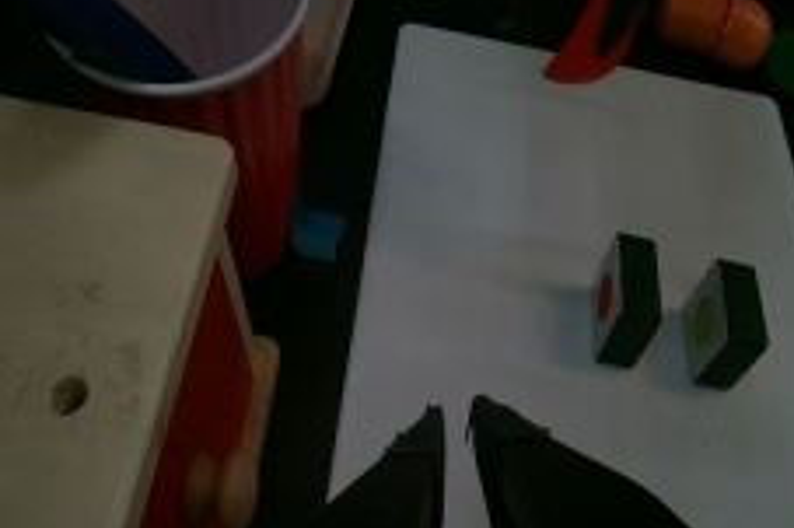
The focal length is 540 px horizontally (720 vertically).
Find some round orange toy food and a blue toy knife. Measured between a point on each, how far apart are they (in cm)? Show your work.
Round orange toy food: pixel (718, 19), depth ~ 35.4 cm
Blue toy knife: pixel (92, 29), depth ~ 15.9 cm
Gap in the image plane ~ 30.0 cm
Depth gap = 35.4 - 15.9 = 19.5 cm
Total distance = sqrt(gap in the image plane**2 + depth gap**2) = sqrt(30.0**2 + 19.5**2) = 35.8 cm
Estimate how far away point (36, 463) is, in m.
0.128
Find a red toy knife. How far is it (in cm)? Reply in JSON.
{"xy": [603, 15], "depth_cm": 38.2}
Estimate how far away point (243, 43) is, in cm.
25.9
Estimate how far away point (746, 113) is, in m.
0.355
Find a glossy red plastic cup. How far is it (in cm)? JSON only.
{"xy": [197, 29], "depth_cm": 25.4}
